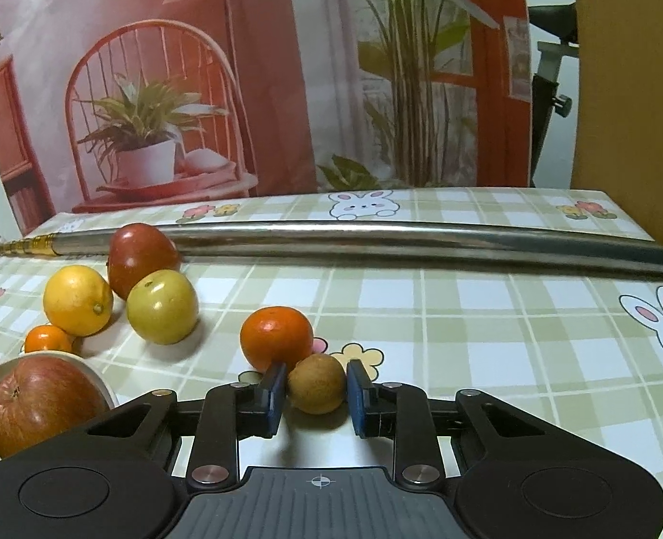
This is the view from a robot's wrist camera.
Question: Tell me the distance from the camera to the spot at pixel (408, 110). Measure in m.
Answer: 0.539 meters.

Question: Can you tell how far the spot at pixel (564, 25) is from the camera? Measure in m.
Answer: 0.510 meters.

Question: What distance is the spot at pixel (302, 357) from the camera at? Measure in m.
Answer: 0.175 meters.

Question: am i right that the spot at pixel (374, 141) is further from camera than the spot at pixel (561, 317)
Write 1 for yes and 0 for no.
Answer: 1

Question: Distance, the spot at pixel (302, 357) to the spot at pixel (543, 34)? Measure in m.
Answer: 0.874 meters.

